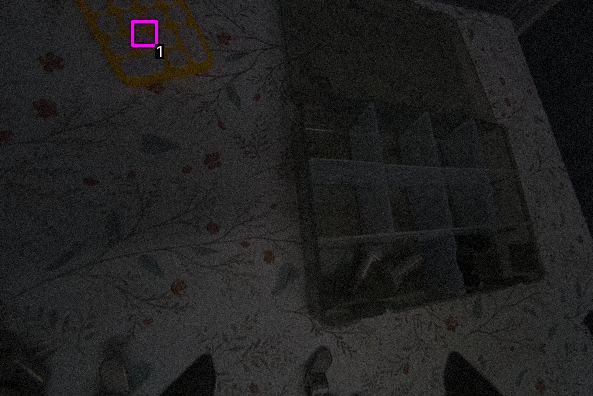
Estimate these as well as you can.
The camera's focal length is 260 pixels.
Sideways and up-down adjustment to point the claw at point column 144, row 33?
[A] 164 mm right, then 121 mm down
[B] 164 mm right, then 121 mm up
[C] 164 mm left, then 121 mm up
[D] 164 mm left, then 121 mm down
C
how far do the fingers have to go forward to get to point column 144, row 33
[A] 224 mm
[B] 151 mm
A
